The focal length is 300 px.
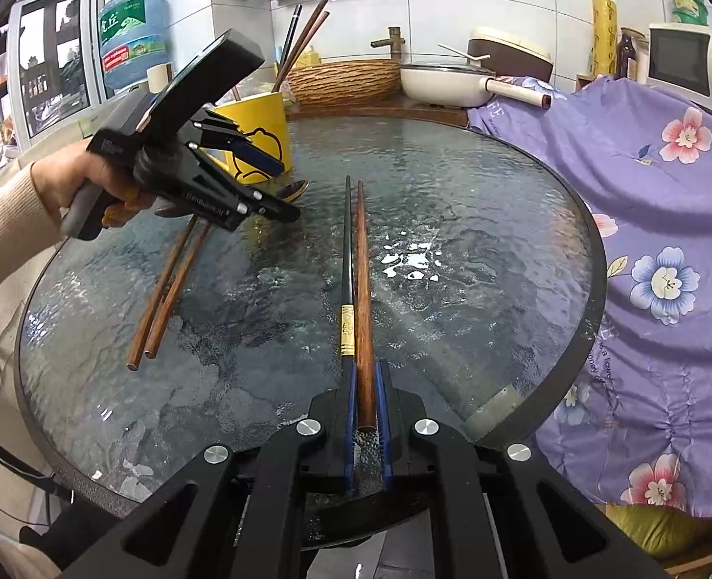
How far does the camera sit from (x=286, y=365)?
0.468ft

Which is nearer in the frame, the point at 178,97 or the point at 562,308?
the point at 178,97

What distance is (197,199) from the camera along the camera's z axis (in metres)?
0.163

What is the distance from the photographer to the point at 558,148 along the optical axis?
19.96 inches

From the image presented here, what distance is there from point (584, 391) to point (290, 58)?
725mm

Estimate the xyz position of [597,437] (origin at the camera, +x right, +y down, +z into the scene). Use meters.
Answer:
(0.478, 0.295, 0.397)

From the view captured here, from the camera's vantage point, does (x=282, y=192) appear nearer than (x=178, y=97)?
No

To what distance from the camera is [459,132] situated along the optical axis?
1.552ft

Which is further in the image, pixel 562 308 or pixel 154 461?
pixel 562 308

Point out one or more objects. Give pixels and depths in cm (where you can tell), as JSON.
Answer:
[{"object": "woven basket", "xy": [345, 80], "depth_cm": 71.2}, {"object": "brown chopstick", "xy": [362, 293], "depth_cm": 16.8}, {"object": "white pan", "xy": [443, 84], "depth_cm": 63.0}, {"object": "black chopstick", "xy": [347, 268], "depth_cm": 19.5}, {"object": "purple flowered cloth", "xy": [657, 195]}]

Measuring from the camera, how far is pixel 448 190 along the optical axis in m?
0.279

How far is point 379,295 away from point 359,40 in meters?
1.257

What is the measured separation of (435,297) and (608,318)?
465 mm

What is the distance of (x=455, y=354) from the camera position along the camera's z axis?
13.9 centimetres

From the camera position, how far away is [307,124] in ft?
1.971

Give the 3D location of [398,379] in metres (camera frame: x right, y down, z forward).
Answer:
(0.019, 0.041, 0.133)

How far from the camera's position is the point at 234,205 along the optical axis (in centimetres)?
17.8

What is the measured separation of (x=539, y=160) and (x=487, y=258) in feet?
0.979
